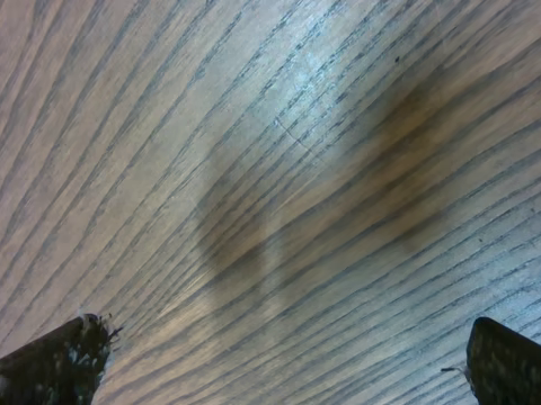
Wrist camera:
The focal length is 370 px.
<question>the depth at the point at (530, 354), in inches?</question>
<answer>about 2.7 inches</answer>
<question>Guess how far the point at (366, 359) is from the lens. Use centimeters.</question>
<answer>about 14.2 centimeters</answer>
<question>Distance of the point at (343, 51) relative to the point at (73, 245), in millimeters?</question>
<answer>about 137 millimeters</answer>
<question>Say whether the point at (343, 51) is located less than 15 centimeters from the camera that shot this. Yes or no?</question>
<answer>yes</answer>
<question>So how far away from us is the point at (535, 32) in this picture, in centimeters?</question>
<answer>about 9.7 centimeters</answer>
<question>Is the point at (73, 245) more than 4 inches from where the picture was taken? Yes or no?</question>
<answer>yes</answer>
